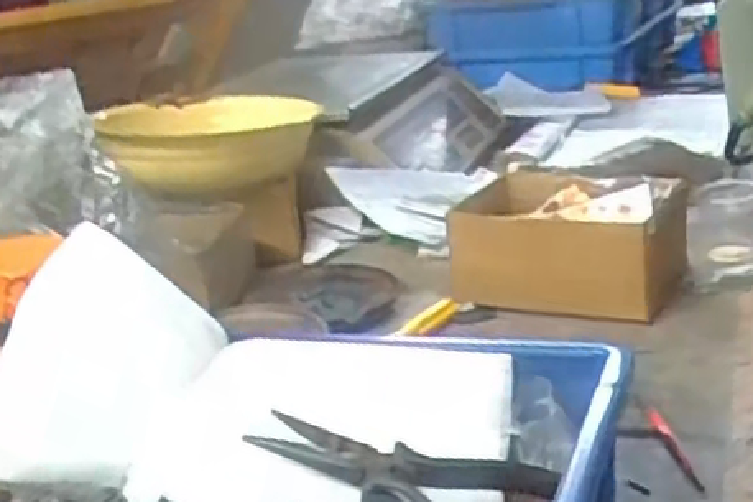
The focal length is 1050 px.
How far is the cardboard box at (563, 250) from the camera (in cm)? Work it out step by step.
Endpoints: (446, 233), (686, 252)
True size ≈ 17.6 cm
Size in the image = √((686 − 446)² + (252 − 233)²) = 241 px
Depth = focal length × true size ÷ size in the image = 1050 × 17.6 ÷ 241 = 76.7 cm
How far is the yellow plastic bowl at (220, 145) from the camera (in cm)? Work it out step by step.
Endpoints: (93, 131), (322, 111)
True size ≈ 19.9 cm
Size in the image = √((322 − 93)² + (131 − 111)²) = 230 px
Depth = focal length × true size ÷ size in the image = 1050 × 19.9 ÷ 230 = 90.8 cm
